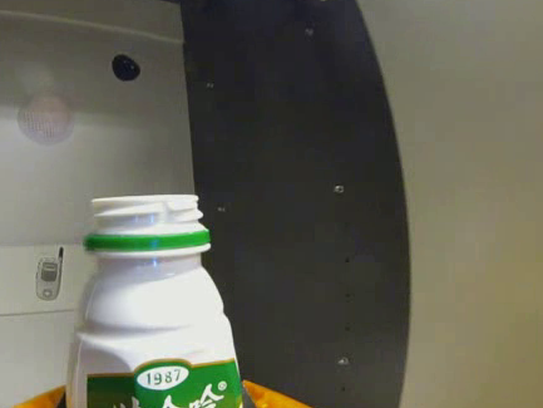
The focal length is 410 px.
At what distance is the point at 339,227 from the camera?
1.067 feet

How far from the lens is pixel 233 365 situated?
0.112m

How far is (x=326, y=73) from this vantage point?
327 mm

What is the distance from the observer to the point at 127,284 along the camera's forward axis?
101 mm

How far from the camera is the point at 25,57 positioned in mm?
321

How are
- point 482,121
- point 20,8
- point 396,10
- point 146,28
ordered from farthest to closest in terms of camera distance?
1. point 146,28
2. point 20,8
3. point 396,10
4. point 482,121

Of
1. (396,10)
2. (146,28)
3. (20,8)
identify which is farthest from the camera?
(146,28)

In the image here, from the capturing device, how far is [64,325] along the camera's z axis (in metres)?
0.319

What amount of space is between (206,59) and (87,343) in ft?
1.397

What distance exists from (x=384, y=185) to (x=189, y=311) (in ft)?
0.731

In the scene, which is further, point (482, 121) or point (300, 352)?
point (300, 352)

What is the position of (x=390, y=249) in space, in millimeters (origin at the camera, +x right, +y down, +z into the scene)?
(90, 37, 290)

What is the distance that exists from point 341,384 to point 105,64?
1.411 ft

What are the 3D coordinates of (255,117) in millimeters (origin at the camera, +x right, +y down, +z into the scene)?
(-14, -98, 394)

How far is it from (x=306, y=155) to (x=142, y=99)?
200mm

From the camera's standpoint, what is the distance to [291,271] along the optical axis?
14.25 inches

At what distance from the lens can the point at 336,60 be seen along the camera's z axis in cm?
31.8

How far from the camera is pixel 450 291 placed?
25.1 centimetres

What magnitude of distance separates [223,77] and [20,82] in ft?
0.719

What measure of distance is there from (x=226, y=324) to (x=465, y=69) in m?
0.239

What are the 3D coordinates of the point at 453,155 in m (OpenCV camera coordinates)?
(0.126, -0.035, 0.252)

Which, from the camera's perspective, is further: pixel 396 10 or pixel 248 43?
pixel 248 43

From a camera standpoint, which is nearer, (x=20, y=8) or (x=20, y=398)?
(x=20, y=398)
